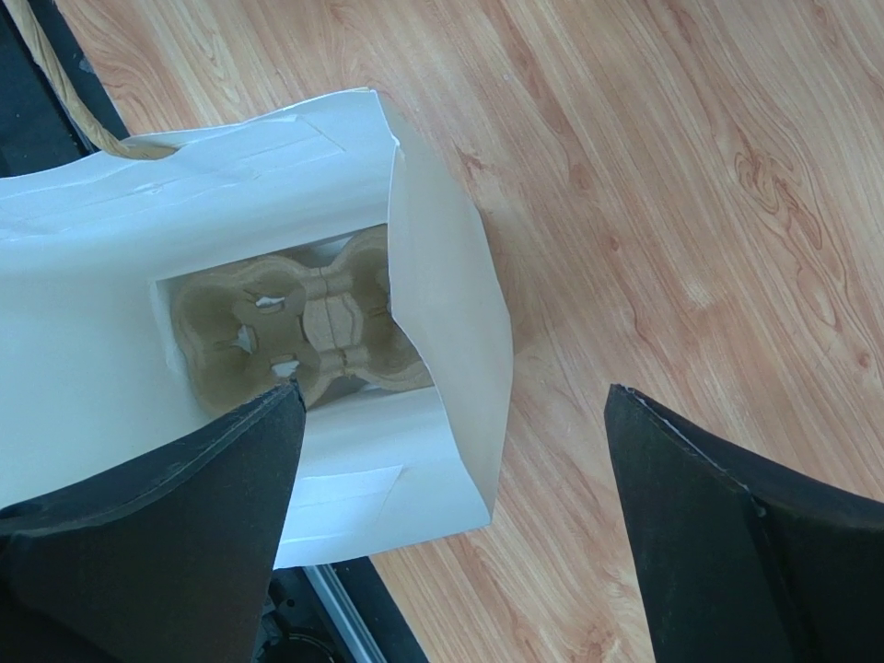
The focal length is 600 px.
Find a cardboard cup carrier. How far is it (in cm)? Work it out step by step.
Pixel: (302, 325)
Edge pixels: (276, 252), (314, 405)
Apparent span = √((314 − 276)² + (405 − 252)²) = 158 px
Physical span ≈ 10.9 cm
Depth = focal length × physical span / apparent span = 600 × 10.9 / 158 = 41.4 cm
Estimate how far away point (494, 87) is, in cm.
39.9
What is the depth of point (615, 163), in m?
0.396
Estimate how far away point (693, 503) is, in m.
0.093
